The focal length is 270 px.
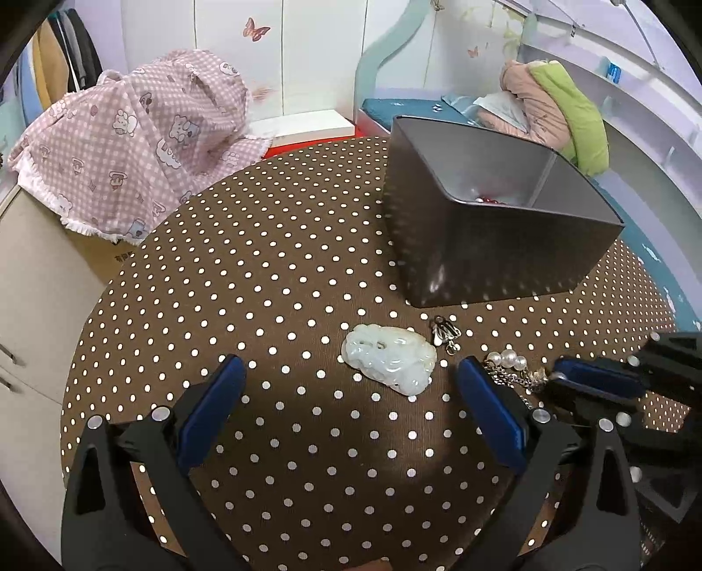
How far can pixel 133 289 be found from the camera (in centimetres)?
13.6

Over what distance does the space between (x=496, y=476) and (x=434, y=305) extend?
0.312 feet

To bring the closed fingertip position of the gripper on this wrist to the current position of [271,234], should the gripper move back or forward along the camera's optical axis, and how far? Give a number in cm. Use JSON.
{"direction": "forward", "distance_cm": 3.8}

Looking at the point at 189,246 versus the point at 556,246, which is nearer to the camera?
the point at 556,246

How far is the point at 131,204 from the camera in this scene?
1.636 feet

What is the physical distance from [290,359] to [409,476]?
0.075m

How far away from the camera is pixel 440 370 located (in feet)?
0.390

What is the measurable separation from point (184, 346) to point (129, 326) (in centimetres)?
4.8

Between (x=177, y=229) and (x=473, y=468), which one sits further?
(x=177, y=229)

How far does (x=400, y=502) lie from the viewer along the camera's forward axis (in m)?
0.082

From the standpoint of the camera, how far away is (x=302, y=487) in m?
0.085

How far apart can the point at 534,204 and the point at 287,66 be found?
1.295 meters

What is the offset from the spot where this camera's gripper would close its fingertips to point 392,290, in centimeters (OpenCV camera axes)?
(2.3, -3.1, 1.5)

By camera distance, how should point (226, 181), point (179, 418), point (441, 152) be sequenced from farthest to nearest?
point (226, 181)
point (441, 152)
point (179, 418)

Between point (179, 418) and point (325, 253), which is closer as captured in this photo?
point (179, 418)

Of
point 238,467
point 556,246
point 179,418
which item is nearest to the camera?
point 179,418

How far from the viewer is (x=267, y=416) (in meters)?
0.103

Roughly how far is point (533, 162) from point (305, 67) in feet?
4.221

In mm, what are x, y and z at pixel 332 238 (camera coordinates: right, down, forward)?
(-11, -28, 167)

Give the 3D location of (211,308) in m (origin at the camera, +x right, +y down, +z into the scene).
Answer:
(-0.076, 0.014, 0.133)

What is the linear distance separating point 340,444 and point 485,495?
72mm

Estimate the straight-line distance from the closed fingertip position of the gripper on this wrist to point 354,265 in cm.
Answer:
5.1

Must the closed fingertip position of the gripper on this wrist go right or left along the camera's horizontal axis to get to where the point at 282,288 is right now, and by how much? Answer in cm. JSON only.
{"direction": "left", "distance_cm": 3.7}

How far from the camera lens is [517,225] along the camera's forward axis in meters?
0.095

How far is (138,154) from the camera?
41.0cm

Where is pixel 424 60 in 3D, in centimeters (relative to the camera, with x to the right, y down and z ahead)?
(40.2, -121.7, 105.9)

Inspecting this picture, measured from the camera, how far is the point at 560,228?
98 millimetres
